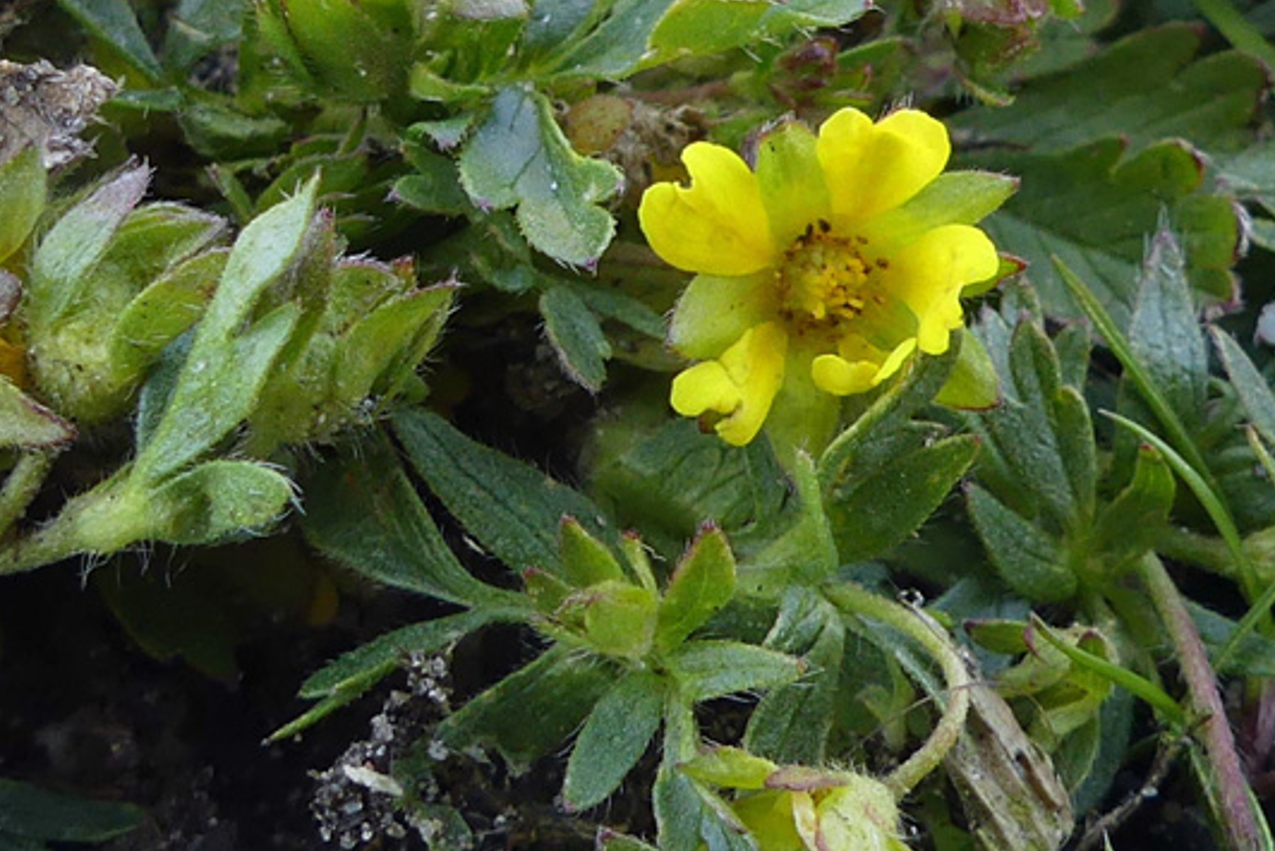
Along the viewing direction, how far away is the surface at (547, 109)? 0.120 m
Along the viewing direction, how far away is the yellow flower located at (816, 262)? 0.118 m
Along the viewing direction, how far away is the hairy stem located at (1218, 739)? 0.120 m
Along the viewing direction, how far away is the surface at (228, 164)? 0.127 m
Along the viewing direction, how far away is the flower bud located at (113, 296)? 0.115 m
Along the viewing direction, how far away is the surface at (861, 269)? 0.118 m
